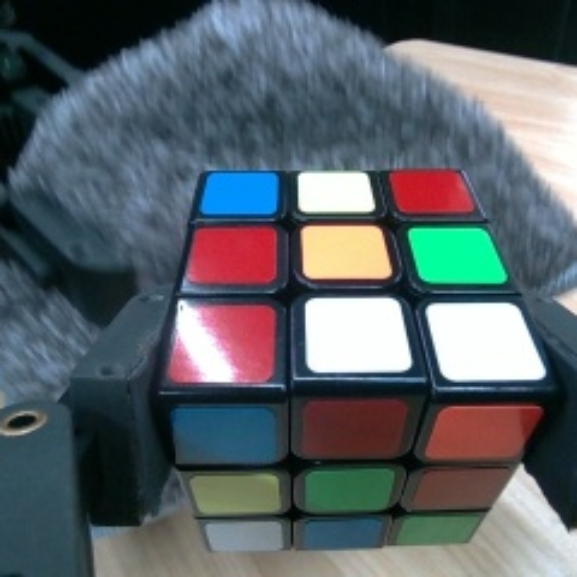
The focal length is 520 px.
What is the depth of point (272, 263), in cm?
8.8
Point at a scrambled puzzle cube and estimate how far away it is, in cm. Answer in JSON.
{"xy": [354, 395], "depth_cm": 7.3}
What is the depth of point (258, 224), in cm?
9.4
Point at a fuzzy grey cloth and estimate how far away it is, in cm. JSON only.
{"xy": [263, 90], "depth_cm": 12.6}
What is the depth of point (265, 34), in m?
0.123
